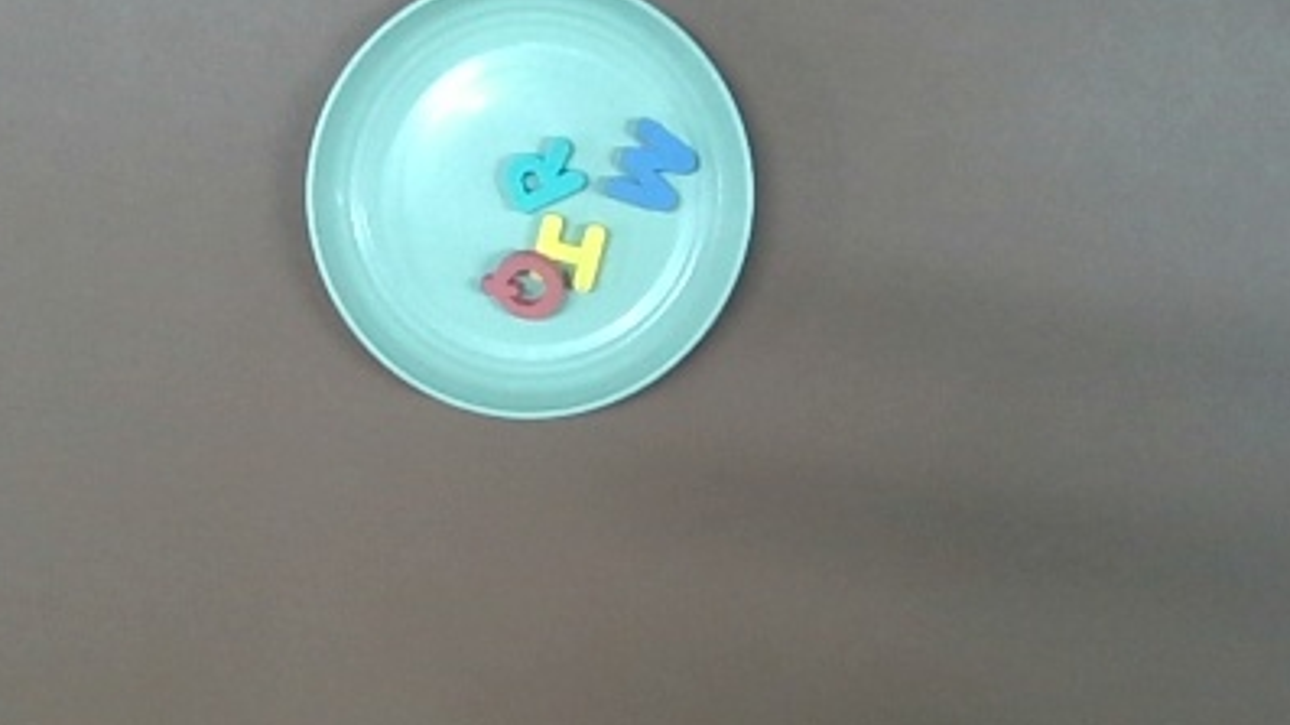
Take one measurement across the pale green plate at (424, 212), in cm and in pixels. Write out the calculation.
Real span ≈ 20.0 cm
Opposite edges: (307, 195), (755, 195)
Apparent span = 755 - 307 = 448 px
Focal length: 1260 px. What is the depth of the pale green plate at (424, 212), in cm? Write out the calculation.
Depth = focal length × real span / apparent span = 1260 × 20.0 / 448 = 56.2 cm
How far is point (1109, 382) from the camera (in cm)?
58.8
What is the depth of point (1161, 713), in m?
0.616
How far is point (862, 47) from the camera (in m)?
0.565
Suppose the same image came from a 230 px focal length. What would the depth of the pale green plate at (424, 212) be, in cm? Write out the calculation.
Depth = focal length × real span / apparent span = 230 × 20.0 / 448 = 10.3 cm
